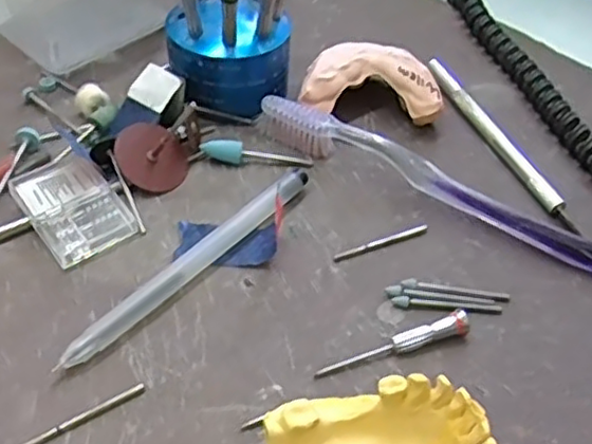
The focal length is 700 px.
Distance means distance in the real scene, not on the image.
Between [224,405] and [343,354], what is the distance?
0.150ft

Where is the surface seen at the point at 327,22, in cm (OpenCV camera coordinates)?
(1.8, -11.6, 40.8)

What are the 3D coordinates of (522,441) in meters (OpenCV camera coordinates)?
(0.075, 0.072, 0.231)

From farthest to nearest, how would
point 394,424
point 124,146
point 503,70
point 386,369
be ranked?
point 503,70
point 124,146
point 386,369
point 394,424

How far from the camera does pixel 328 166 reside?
0.319 metres

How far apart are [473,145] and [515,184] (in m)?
0.032

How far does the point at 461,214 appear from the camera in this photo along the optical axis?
30.3 centimetres

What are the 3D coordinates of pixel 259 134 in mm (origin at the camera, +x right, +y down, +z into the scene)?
(-17, -41, 331)

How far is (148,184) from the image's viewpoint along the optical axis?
0.298 m

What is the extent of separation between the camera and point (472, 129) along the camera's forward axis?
346 millimetres

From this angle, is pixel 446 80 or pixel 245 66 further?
pixel 446 80

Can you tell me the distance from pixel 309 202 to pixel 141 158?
7.4 cm

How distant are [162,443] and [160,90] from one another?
16.1 centimetres

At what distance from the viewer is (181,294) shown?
26.5cm

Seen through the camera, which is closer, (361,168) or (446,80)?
(361,168)

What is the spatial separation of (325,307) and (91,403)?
89mm

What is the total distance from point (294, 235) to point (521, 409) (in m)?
0.109

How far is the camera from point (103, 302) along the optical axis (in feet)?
0.854

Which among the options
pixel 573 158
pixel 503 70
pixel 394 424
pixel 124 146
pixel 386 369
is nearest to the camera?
pixel 394 424

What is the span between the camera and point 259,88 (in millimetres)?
327

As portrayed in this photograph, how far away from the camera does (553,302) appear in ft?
0.896

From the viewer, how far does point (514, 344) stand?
259 mm
